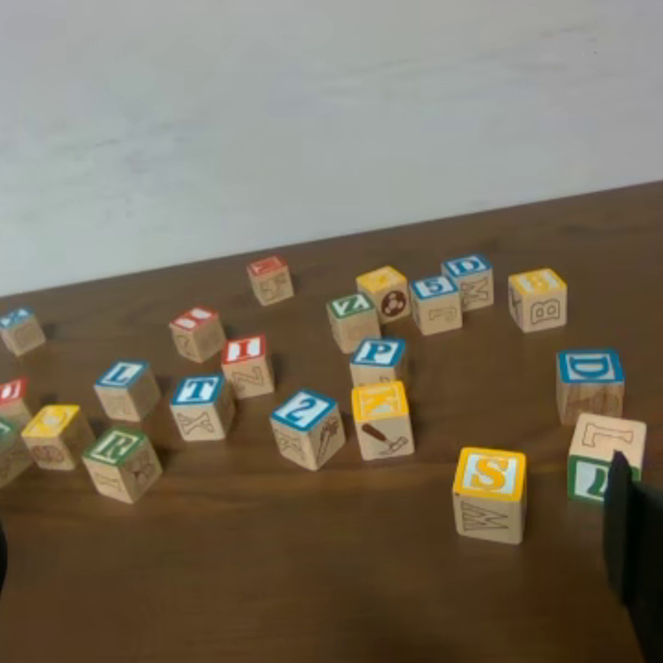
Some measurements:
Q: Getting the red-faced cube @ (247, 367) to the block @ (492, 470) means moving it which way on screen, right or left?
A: right
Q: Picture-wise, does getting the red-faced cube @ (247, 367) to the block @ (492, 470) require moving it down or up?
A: down
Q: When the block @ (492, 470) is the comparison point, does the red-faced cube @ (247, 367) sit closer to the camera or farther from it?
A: farther
